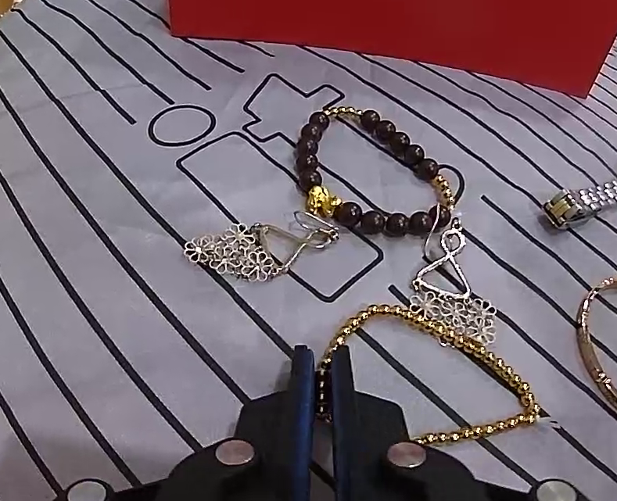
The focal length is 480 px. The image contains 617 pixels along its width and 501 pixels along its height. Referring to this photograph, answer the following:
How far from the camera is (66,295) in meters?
0.13

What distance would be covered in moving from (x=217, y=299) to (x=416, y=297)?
60mm

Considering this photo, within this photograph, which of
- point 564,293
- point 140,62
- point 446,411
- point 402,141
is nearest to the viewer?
point 446,411

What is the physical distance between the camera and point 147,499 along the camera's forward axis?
68 mm

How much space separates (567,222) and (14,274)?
19.7 cm

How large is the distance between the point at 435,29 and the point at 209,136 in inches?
4.71

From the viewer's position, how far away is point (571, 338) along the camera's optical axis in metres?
0.14

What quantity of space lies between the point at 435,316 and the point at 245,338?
57mm

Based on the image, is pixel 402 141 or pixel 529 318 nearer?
pixel 529 318

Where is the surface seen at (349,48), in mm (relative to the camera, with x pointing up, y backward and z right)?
(99, -221, 20)

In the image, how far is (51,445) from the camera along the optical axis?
10.8 cm

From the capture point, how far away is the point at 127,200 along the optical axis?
0.513ft

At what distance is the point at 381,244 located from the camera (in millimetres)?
157

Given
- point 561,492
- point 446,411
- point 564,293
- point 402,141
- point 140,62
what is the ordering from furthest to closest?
point 140,62 → point 402,141 → point 564,293 → point 446,411 → point 561,492

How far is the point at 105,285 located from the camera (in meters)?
0.14

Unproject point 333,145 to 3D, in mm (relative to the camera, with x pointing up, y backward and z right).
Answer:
(40, -182, 10)

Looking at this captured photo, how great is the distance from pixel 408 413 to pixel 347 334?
0.093 ft

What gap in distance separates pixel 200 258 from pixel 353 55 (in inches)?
5.28

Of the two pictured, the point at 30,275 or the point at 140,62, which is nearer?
the point at 30,275

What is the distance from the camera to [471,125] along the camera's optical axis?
196 millimetres

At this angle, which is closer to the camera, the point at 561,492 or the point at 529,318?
the point at 561,492

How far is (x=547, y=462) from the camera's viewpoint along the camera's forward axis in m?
0.12

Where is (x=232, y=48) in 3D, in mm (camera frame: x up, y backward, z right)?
(97, -217, -37)
